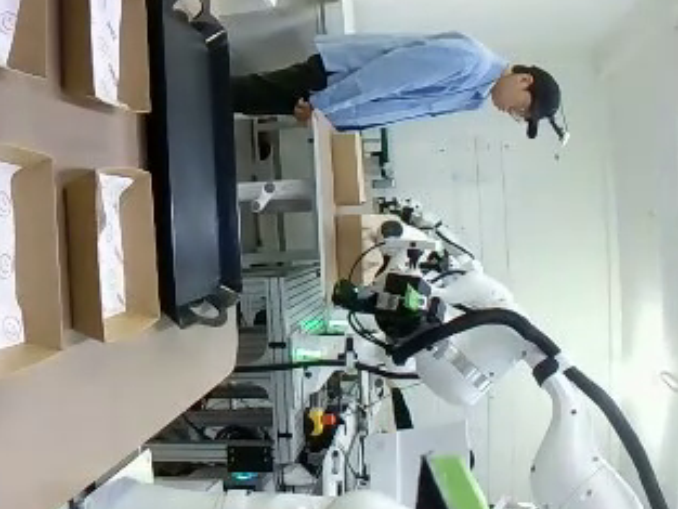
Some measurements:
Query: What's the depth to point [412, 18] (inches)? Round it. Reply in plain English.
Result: Point [412, 18] sits 177 in from the camera.
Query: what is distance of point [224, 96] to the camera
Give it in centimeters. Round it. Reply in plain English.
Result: From the viewpoint of this photo, point [224, 96] is 107 cm away.
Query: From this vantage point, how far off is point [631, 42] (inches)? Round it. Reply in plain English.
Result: From where the picture was taken, point [631, 42] is about 174 in away.
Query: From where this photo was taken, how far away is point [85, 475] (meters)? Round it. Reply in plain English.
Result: Point [85, 475] is at a depth of 0.64 m.
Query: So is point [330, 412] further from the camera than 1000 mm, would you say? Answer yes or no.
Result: yes
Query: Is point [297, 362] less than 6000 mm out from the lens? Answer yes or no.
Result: yes
